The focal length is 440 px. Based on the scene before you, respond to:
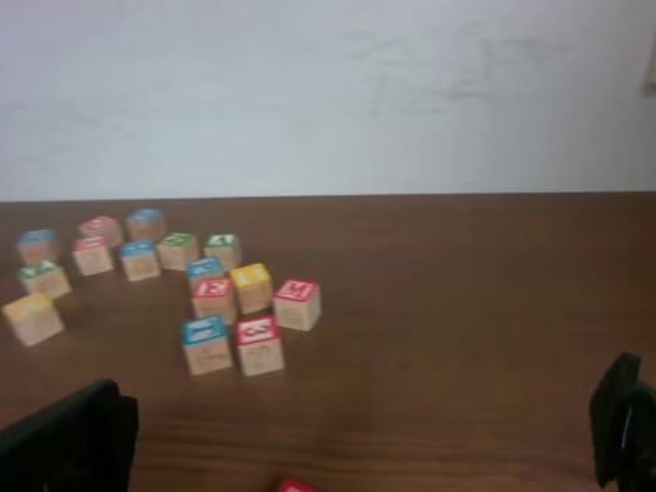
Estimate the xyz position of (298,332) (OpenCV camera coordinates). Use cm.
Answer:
(-2.5, 7.4, 38.1)

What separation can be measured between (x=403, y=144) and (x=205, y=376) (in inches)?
15.67

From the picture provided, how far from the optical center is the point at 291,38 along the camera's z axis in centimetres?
54.2

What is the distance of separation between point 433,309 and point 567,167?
343mm

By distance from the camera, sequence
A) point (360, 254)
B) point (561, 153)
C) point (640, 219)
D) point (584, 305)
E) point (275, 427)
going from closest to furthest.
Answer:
point (275, 427) < point (584, 305) < point (360, 254) < point (640, 219) < point (561, 153)

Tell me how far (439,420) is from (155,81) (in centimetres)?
53.2

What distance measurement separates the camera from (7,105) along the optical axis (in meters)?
0.616

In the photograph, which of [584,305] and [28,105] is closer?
[584,305]

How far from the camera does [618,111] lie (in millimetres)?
547

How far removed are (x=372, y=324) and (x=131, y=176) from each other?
0.457 m

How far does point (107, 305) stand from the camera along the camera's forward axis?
433 millimetres

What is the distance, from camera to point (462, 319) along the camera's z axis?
38.2 centimetres

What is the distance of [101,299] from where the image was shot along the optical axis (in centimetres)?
44.1

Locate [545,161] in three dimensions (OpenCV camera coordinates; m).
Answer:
(0.295, -0.114, 0.588)

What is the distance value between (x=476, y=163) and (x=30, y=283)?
537 millimetres

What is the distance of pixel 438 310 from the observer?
39.5 cm

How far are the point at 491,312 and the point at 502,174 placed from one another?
11.12 inches

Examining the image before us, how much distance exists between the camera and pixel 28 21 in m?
0.558

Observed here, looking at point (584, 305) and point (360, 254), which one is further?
point (360, 254)

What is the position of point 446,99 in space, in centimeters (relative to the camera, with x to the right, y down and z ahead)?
(15.1, -18.8, 56.1)

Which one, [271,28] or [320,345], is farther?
[271,28]

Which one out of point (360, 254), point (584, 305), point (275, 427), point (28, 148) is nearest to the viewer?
point (275, 427)

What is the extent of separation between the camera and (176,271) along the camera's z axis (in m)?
0.482
